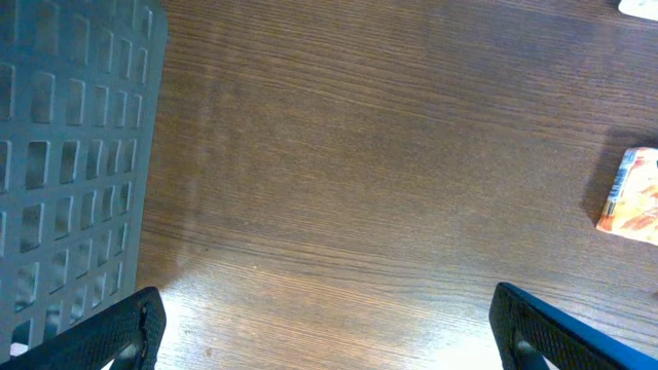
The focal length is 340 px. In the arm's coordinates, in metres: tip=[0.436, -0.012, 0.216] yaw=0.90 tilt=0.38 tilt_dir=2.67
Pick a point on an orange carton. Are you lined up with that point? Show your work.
Orange carton: at (629, 217)
Spot straight below the gripper: (348, 200)
Error right in the image ≈ 0.239 m
Error up in the image ≈ -0.005 m
Image right, in the arm's axes = (cos(yaw), sin(yaw)) = (cos(0.90), sin(0.90)) = (0.622, 0.783)
Image up, in the arm's axes = (-sin(yaw), cos(yaw)) = (-0.783, 0.622)
Move = error right × image right + error up × image up = 0.239 × (0.622, 0.783) + (-0.005) × (-0.783, 0.622) = (0.153, 0.184) m
Goal = tip + move = (0.436, -0.012) + (0.153, 0.184) = (0.589, 0.172) m
Length of the move = √(0.153² + 0.184²) = 0.239 m
Lined up (within 0.02 m)? 0.239 ≥ 0.02, so no
